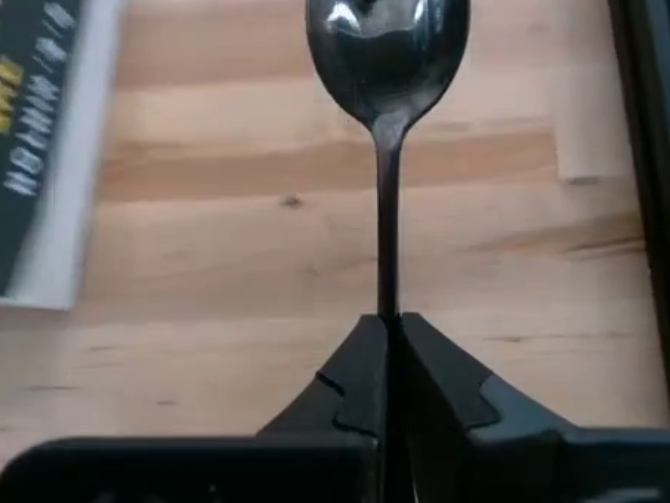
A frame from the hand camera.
**Depth of the spot at pixel [351, 234] from the viewer? (Unit: cm) Leave out the unit.**
17.1

**Camera distance of the spoon at [385, 45]? (Unit: cm) Leave out the unit.**
9.8

**farther from camera: the spot at pixel [469, 65] or the spot at pixel [374, 18]?**
spot at pixel [469, 65]

**Tell me the distance from the camera to the spot at pixel [655, 218]. (Unit: cm) Leave out the unit.**
16.1

**The spot at pixel [410, 12] is how far from the camera? (Unit: cm) Leave out the unit.**
9.6

**What distance separates the spot at pixel [453, 255] from the camera? (Unit: cm) Leave out the unit.**
16.8

**Estimate depth: the spot at pixel [636, 218]. (Unit: cm) Leave out the unit.**
16.6

